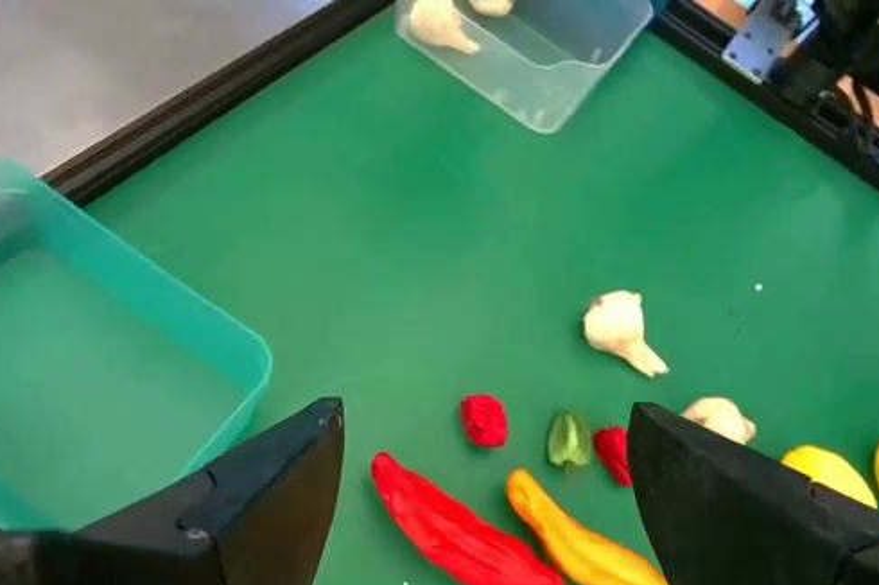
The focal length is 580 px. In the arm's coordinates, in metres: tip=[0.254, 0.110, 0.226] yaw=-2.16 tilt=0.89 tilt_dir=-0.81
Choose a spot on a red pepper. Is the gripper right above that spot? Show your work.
Red pepper: at (483, 557)
Going straight down, the gripper lands at: (329, 575)
Offset right in the image ~ 0.077 m
Offset up in the image ~ 0.008 m
Image right, in the arm's axes = (cos(yaw), sin(yaw)) = (cos(-2.16), sin(-2.16)) = (-0.556, -0.831)
Image up, in the arm's axes = (-sin(yaw), cos(yaw)) = (0.831, -0.556)
Move = offset right * image right + offset up * image up = 0.077 * (-0.556, -0.831) + 0.008 * (0.831, -0.556) = (-0.036, -0.068) m
Goal = tip + move = (0.254, 0.110) + (-0.036, -0.068) = (0.218, 0.042) m
Distance to move = sqrt((-0.036)**2 + (-0.068)**2) = 0.077 m
Lined up (within 0.02 m)? 0.077 >= 0.02, so no
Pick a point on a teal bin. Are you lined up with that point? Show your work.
Teal bin: at (56, 379)
Going straight down, the gripper lands at: (329, 575)
Offset right in the image ~ -0.154 m
Offset up in the image ~ 0.092 m
Image right, in the arm's axes = (cos(yaw), sin(yaw)) = (cos(-2.16), sin(-2.16)) = (-0.556, -0.831)
Image up, in the arm's axes = (-sin(yaw), cos(yaw)) = (0.831, -0.556)
Move = offset right * image right + offset up * image up = -0.154 * (-0.556, -0.831) + 0.092 * (0.831, -0.556) = (0.162, 0.077) m
Goal = tip + move = (0.254, 0.110) + (0.162, 0.077) = (0.416, 0.187) m
Distance to move = sqrt(0.162**2 + 0.077**2) = 0.179 m
Lined up (within 0.02 m)? 0.179 >= 0.02, so no
